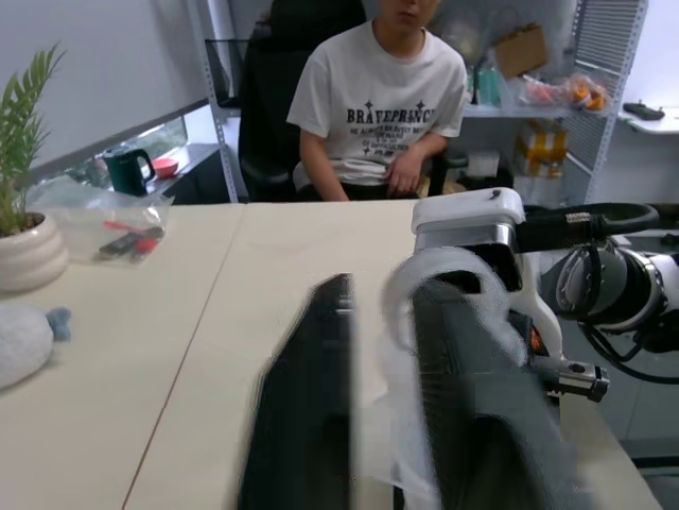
Q1. Depth difference? the seated person at x=385, y=102 vs. the spot at pixel x=37, y=286. In cm, please. Don't use digits.
A1. sixty-two centimetres

Q2. How much further from the lens than the spot at pixel x=77, y=190 is the spot at pixel x=561, y=100 in cm? Don't use digits.
A2. eighty-six centimetres

Q3. Note to self: check how much farther the spot at pixel x=133, y=275 is from the camera than the spot at pixel x=514, y=213. In cm, please. Don't use digits.
A3. thirty-nine centimetres

Q4. What's the range from the camera to the spot at pixel x=319, y=61 in cm? Don't use digits.
A4. one hundred nine centimetres

Q5. In this picture, how far from the camera is the spot at pixel x=629, y=288 in cm? Don't use digits.
A5. thirty centimetres

Q6. Measure the spot at pixel x=629, y=288 to the spot at pixel x=319, y=61, straight line. In cm, please. Don't use digits.
A6. ninety-nine centimetres

